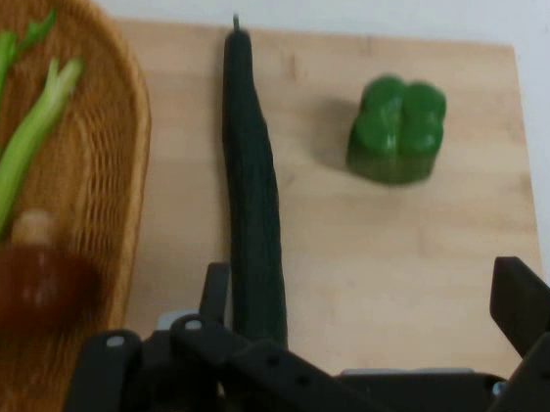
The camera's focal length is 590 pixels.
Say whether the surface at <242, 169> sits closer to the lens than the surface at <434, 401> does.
No

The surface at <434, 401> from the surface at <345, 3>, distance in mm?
449 millimetres

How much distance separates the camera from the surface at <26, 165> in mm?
400 millimetres

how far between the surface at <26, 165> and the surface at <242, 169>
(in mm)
145 millimetres

